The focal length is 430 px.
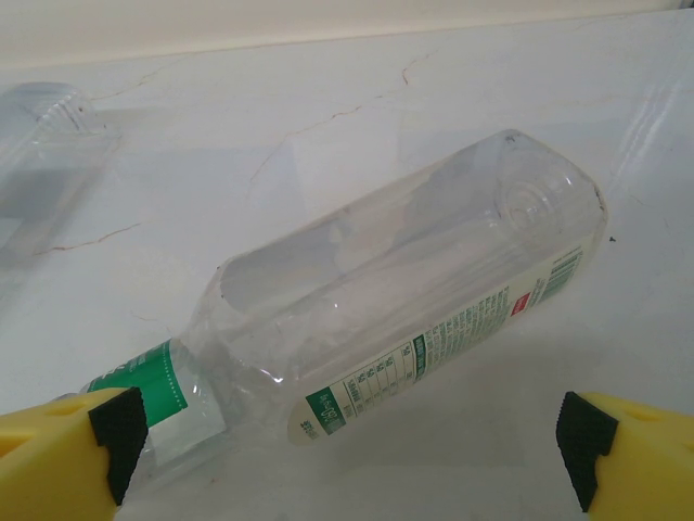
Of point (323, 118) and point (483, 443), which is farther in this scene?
point (323, 118)

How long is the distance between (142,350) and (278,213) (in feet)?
0.32

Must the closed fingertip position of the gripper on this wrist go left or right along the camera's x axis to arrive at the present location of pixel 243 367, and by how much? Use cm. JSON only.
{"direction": "left", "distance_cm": 3.1}

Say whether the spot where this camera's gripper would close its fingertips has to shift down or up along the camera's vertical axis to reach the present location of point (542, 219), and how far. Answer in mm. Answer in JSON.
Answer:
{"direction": "up", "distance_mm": 47}

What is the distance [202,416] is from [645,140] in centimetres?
27.9

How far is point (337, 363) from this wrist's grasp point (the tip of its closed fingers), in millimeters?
28

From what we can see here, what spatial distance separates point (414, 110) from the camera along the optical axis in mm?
290

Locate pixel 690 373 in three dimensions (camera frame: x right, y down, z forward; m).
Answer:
(0.132, 0.043, 0.161)

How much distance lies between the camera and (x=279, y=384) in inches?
4.70

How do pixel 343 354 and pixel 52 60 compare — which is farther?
pixel 52 60

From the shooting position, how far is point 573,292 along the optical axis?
18.8 centimetres

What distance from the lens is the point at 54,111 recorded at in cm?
27.7

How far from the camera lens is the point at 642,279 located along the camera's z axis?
18.9cm

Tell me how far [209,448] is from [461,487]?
0.297 ft

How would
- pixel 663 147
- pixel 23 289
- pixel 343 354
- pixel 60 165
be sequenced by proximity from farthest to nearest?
pixel 60 165
pixel 663 147
pixel 23 289
pixel 343 354

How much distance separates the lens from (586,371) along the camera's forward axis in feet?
0.54

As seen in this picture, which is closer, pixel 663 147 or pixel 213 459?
pixel 213 459

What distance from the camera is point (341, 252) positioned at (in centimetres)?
19.1

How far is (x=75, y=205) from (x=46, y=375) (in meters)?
0.12

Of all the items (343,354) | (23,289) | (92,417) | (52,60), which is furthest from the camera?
(52,60)

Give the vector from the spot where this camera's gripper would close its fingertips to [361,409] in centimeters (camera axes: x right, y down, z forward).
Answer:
(0.4, 1.5, 4.5)

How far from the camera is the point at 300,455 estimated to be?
15.5cm

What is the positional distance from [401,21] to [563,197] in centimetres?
32.0

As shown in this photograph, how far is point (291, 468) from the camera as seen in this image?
5.99 inches

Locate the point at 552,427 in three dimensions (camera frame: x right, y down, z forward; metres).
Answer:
(0.075, 0.060, 0.153)

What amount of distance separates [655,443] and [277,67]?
0.35 m

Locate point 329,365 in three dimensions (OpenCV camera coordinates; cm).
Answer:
(-0.4, 3.0, 12.1)
